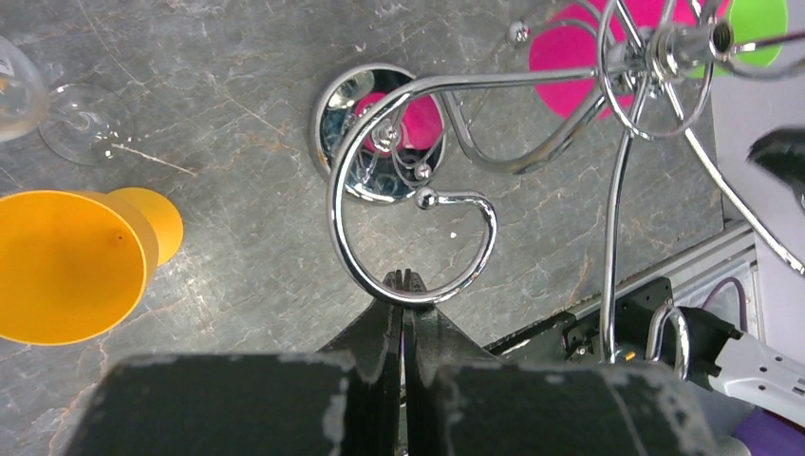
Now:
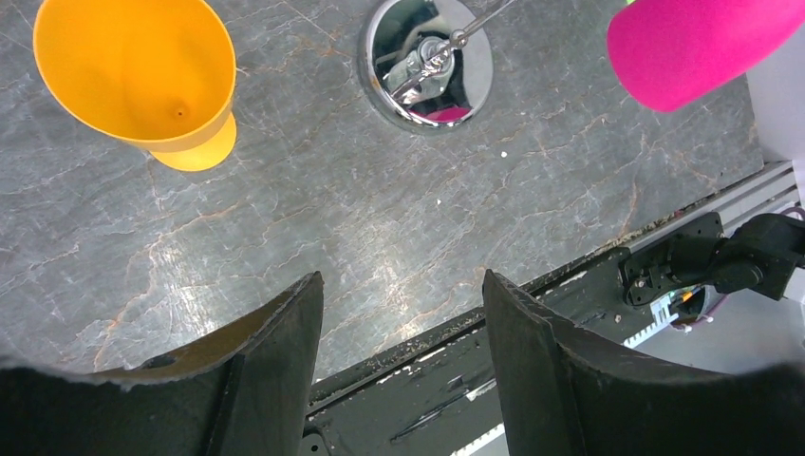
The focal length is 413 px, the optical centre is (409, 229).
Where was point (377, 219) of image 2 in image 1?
[322, 304]
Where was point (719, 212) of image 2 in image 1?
[670, 277]
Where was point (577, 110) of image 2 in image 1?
[533, 187]
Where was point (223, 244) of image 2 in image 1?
[171, 335]
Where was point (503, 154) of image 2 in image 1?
[452, 235]
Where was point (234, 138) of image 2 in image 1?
[180, 236]
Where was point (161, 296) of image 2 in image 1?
hidden
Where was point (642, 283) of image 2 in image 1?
[583, 350]
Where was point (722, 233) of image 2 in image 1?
[671, 298]
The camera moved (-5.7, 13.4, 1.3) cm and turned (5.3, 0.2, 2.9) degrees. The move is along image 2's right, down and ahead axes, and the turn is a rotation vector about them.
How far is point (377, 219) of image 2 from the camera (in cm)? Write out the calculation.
In image 1: (322, 304)
Lens distortion: small
Corrected for the turn = (322, 304) rotated by (-5.3, -0.2, -2.9) degrees = (324, 349)
Shift in y = 349 - 219 = 130 px
Pixels from centre = 349 - 229 = 120 px
Depth = (focal length * move down - pixels from centre * move ahead) / shift = (413 * 13.4 - 120 * 1.3) / 130 = (5534.2 - 156) / 130 = 5378.2 / 130 = 41.4 cm
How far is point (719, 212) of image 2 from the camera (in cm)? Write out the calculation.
In image 1: (670, 277)
Lens distortion: small
Corrected for the turn = (670, 277) rotated by (-5.3, -0.2, -2.9) degrees = (675, 303)
Shift in y = 303 - 212 = 91 px
Pixels from centre = 303 - 229 = 74 px
Depth = (focal length * move down - pixels from centre * move ahead) / shift = (413 * 13.4 - 74 * 1.3) / 91 = (5534.2 - 96.2) / 91 = 5438 / 91 = 59.8 cm
